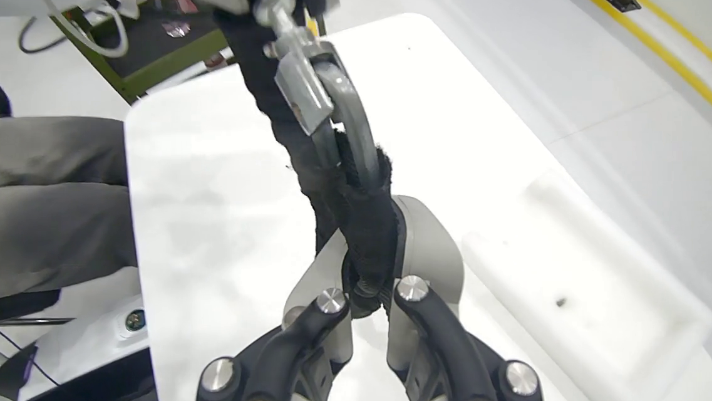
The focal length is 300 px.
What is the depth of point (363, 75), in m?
0.526
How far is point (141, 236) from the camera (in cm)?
40.4
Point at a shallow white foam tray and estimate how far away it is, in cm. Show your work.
Location: (620, 326)
Endpoints: (512, 207), (673, 380)
Span in pixels = √((673 - 512)² + (380 - 207)²) = 236 px
Real span ≈ 25.2 cm
Distance = focal length · real span / span in pixels = 300 · 25.2 / 236 = 32.0 cm
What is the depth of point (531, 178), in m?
0.427
